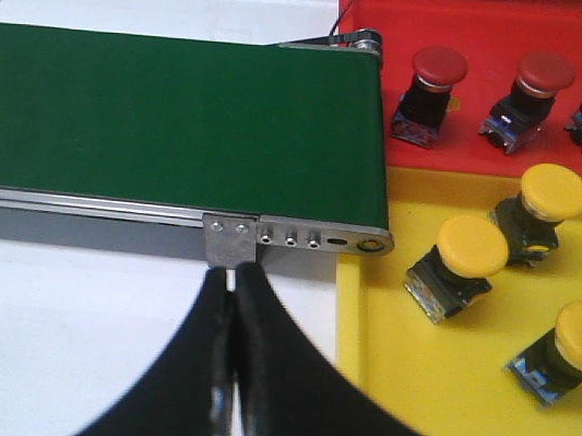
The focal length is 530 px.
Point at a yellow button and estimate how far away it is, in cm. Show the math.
Pixel: (471, 245)
Endpoints: (460, 215), (484, 276)
Span in pixels = √((484 − 460)² + (276 − 215)²) = 66 px
Real span ≈ 3.5 cm
Depth = focal length × real span ÷ span in pixels = 530 × 3.5 ÷ 66 = 28.1 cm
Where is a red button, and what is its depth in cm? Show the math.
Pixel: (440, 65)
Endpoints: (413, 66), (466, 66)
Span in pixels = 466 − 413 = 53 px
Real span ≈ 3.6 cm
Depth = focal length × real span ÷ span in pixels = 530 × 3.6 ÷ 53 = 36.0 cm
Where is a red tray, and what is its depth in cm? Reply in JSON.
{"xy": [496, 12], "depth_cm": 52.4}
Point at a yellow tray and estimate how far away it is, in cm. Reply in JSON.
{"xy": [440, 376], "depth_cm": 32.5}
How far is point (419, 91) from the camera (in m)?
0.391
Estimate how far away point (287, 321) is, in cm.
8.8
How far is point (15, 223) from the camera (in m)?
0.398
